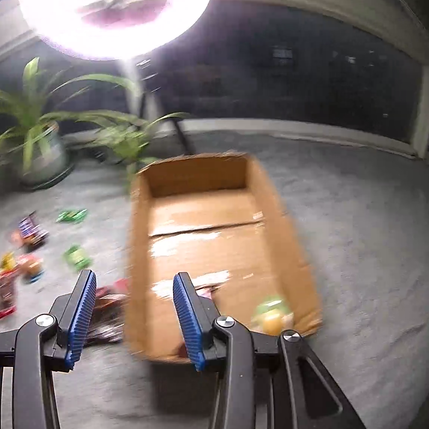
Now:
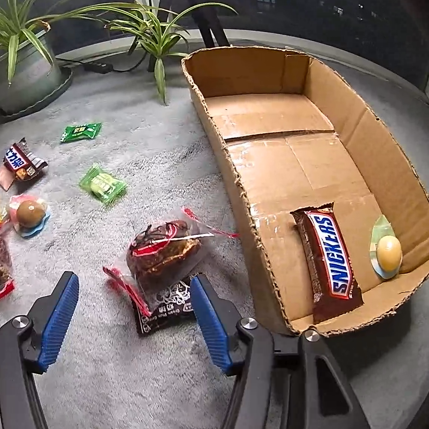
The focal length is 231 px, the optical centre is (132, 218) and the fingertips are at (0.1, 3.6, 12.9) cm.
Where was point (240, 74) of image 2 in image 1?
[186, 179]
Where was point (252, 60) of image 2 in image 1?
[196, 168]
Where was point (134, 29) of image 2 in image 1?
[116, 136]
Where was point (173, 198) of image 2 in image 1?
[115, 272]
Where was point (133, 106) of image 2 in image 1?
[111, 199]
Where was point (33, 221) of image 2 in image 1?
[33, 273]
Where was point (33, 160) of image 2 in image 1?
[38, 232]
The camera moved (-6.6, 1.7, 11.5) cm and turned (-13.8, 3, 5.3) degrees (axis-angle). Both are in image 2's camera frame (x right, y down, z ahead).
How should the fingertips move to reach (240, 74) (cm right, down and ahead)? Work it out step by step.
In image 1: (186, 179)
Lens distortion: too large to triangulate
Depth by eye ≈ 20.2 cm
Right of the camera ≈ 12.3 cm
Down from the camera ≈ -16.3 cm
From the fingertips = (right, down, depth) - fingertips = (12.3, -16.3, 20.2) - (0.1, 3.6, 12.9) = (12.2, -19.9, 7.3) cm
Would the fingertips close on that exact spot? no
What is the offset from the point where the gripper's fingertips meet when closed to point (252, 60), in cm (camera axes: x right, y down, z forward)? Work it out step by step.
In image 1: (196, 168)
Lens distortion: too large to triangulate
Depth by eye ≈ 18.7 cm
Right of the camera ≈ 13.5 cm
Down from the camera ≈ -17.7 cm
From the fingertips = (right, down, depth) - fingertips = (13.5, -17.7, 18.7) - (0.1, 3.6, 12.9) = (13.4, -21.3, 5.8) cm
Would the fingertips close on that exact spot? no
